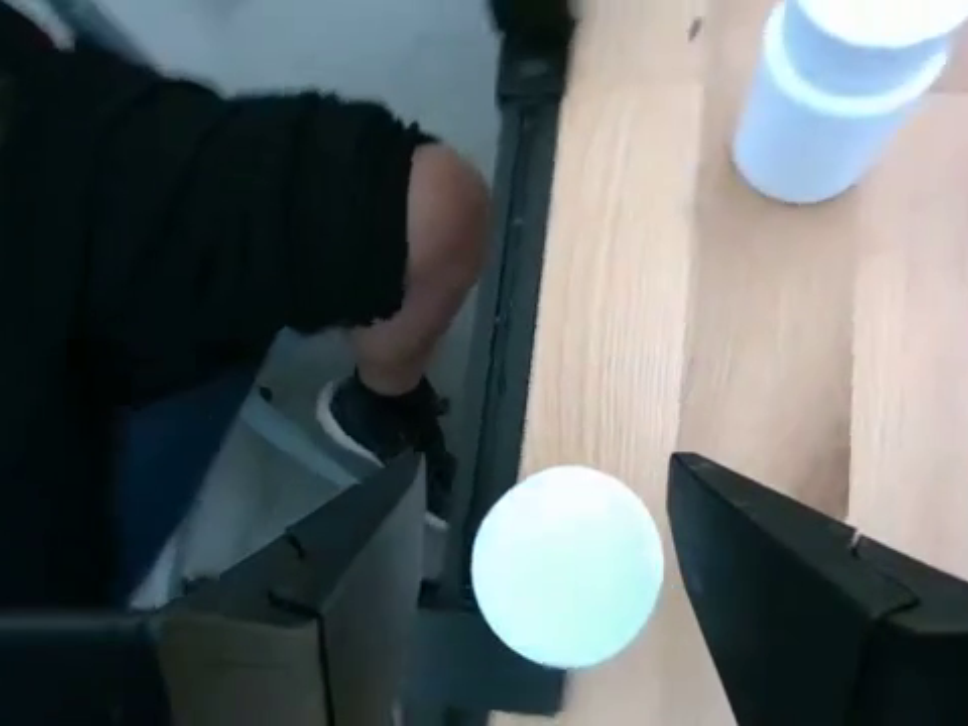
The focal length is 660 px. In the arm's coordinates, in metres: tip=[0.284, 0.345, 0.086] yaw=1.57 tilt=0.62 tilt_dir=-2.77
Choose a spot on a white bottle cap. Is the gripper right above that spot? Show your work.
White bottle cap: pixel (567, 565)
Where the gripper would land: (551, 479)
Offset right in the image ≈ 0.003 m
Offset up in the image ≈ -0.015 m
Image right, in the arm's axes = (cos(yaw), sin(yaw)) = (cos(1.57), sin(1.57)) = (0.001, 1.000)
Image up, in the arm's axes = (-sin(yaw), cos(yaw)) = (-1.000, 0.001)
Move = offset right × image right + offset up × image up = 0.003 × (0.001, 1.000) + (-0.015) × (-1.000, 0.001) = (0.015, 0.003) m
Target = tip + move = (0.284, 0.345) + (0.015, 0.003) = (0.299, 0.348) m
Distance to move = √(0.015² + 0.003²) = 0.015 m
Lined up (within 0.02 m)? 0.015 < 0.02, so yes
